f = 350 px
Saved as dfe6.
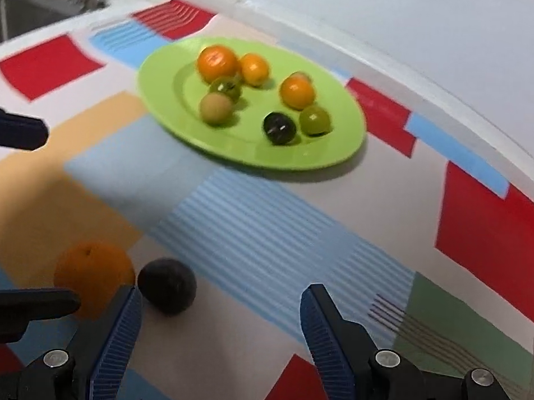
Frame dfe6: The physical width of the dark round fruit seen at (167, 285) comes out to 0.031 m.
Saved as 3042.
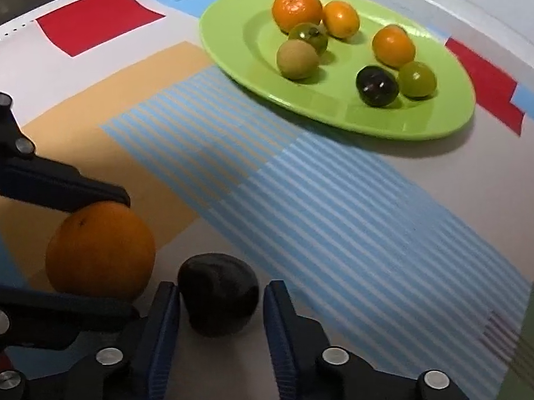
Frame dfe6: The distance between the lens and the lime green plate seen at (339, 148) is 0.274 m.
